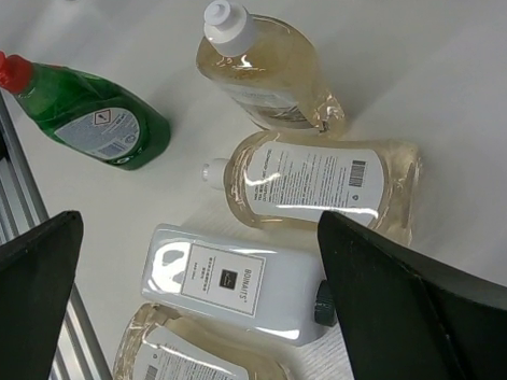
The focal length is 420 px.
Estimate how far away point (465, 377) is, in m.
0.07
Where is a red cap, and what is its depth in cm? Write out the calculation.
Location: (11, 71)
Opposite edges: (0, 86), (17, 55)
Span in the image = sqrt((17 - 0)^2 + (86 - 55)^2) = 35 px
Real span: about 2.9 cm
Distance from the camera = focal length * real span / span in the image = 420 * 2.9 / 35 = 34.8 cm
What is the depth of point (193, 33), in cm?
51.4
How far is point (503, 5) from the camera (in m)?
0.36
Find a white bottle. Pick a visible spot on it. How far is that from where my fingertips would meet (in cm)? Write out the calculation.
Where the fingertips would meet: pixel (198, 222), depth: about 14.9 cm
White bottle: pixel (255, 286), depth: about 34.8 cm
Forward = object depth - fingertip depth = 34.8 - 14.9 = 19.9 cm
Right of the fingertips: about 4.5 cm
Down from the fingertips: about 8.0 cm
Distance = sqrt(forward^2 + right^2 + down^2) = sqrt(19.9^2 + 4.5^2 + 8.0^2) = 21.9 cm
